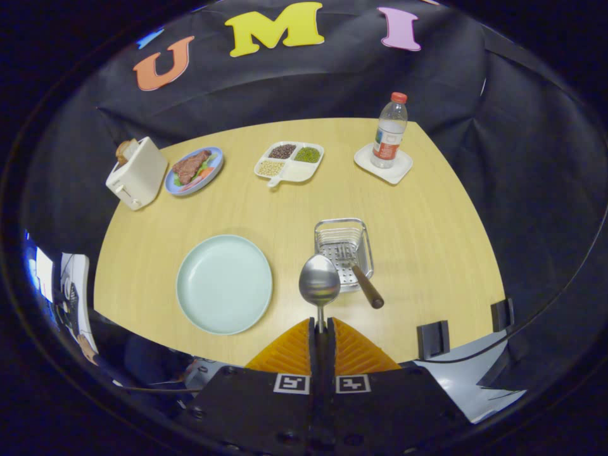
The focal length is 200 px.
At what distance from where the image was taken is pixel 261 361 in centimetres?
7.9

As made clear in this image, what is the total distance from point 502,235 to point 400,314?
2.664 ft

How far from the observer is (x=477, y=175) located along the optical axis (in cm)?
69.2

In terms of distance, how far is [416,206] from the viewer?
38.4 centimetres

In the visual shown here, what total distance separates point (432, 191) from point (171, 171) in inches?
29.23

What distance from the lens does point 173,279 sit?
37.4 centimetres

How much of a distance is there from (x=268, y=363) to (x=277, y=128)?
0.73 metres

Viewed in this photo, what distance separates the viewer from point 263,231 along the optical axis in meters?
0.41

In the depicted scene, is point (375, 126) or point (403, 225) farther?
point (375, 126)

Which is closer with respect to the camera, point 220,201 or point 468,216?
point 468,216

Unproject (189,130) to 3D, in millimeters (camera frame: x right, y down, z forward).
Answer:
(-539, -504, 716)

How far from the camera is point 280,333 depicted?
29.5 centimetres

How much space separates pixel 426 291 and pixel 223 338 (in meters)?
0.37

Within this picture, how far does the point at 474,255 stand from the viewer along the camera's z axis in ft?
0.98

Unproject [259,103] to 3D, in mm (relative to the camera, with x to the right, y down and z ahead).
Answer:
(-195, -560, 647)

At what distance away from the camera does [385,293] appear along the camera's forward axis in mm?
303

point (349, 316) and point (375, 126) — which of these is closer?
point (349, 316)
